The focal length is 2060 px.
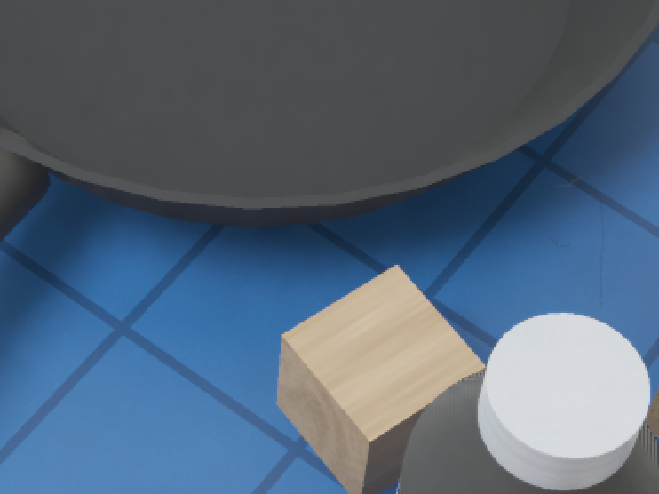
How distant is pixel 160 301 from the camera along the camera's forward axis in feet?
1.736

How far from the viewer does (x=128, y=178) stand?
0.544 m

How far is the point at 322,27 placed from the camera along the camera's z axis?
22.63 inches

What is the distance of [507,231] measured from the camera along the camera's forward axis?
54.7 cm

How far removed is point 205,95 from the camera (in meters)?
0.560
